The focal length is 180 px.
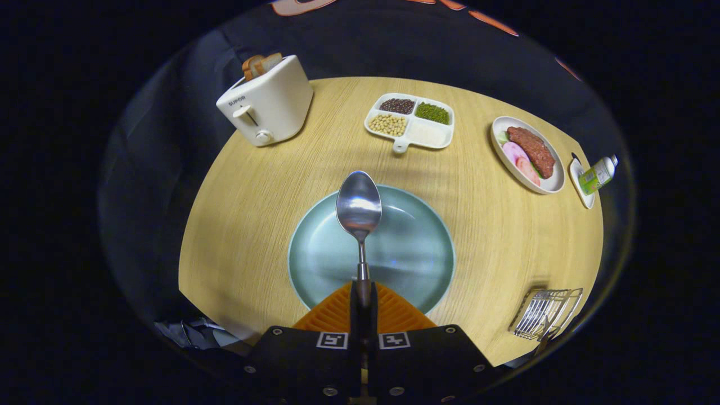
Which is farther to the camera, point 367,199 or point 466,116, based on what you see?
point 466,116

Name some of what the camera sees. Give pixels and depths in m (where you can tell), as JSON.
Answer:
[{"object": "wire cutlery holder", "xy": [545, 314]}, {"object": "small bottle", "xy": [597, 174]}, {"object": "white toaster", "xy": [266, 104], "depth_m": 0.227}, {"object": "oval dish", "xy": [527, 153]}, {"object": "pale green plate", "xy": [416, 270], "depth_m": 0.229}, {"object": "metal spoon", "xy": [359, 207], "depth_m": 0.160}]

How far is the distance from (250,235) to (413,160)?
0.33m

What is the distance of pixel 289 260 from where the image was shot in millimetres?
228

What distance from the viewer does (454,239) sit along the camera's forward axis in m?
0.25

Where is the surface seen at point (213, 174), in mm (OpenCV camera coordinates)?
(-392, -106, 349)

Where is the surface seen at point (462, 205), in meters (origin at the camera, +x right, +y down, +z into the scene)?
(0.153, -0.008, 0.261)

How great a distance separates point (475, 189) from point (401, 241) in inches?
6.34

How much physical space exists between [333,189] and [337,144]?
11.3 cm

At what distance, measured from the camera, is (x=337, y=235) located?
25.8 cm

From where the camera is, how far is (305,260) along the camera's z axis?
243mm

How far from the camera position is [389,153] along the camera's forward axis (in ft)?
1.02

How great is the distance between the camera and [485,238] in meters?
0.24

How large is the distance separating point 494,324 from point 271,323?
374 millimetres

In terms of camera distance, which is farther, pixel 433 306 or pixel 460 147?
pixel 460 147

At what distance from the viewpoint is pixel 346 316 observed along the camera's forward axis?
9.1 centimetres

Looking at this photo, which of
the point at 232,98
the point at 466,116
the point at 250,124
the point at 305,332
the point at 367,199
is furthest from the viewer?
the point at 466,116

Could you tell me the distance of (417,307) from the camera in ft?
0.66
